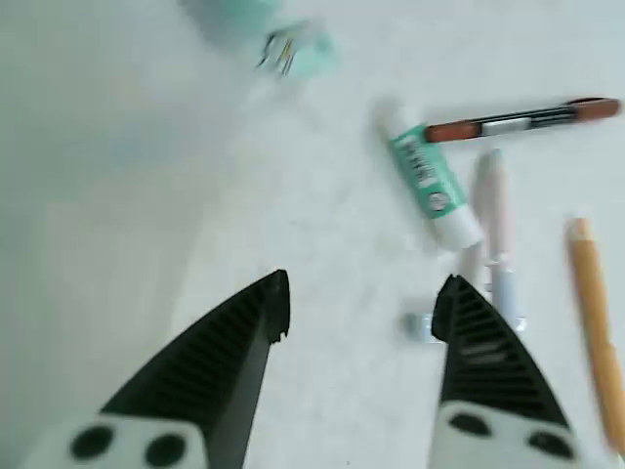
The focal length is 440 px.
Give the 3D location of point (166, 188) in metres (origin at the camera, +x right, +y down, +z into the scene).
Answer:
(-0.078, -0.024, 0.224)

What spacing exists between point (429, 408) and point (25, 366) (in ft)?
0.69

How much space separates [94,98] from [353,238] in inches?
5.88

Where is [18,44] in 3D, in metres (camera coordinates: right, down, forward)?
(-0.146, -0.092, 0.211)

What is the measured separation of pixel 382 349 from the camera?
0.807 ft

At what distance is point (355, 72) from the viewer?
0.25 metres

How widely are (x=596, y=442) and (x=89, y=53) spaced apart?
1.165 ft

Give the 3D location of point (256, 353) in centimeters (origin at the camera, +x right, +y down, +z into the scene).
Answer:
(-1.6, 2.9, 10.9)

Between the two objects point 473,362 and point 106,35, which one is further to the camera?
point 106,35

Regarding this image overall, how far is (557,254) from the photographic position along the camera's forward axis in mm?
260

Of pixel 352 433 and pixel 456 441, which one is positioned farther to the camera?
pixel 352 433

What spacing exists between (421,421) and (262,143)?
7.07 inches

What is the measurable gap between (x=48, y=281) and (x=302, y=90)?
0.16 meters

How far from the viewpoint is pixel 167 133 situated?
0.22m

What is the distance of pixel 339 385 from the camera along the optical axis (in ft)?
0.79

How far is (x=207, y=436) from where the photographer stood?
0.262 ft

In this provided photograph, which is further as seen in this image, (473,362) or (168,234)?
(168,234)

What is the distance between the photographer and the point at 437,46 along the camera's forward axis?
0.843 feet

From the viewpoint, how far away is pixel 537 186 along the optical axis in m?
0.26

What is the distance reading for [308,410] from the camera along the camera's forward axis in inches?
9.29

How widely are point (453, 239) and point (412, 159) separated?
0.167 feet
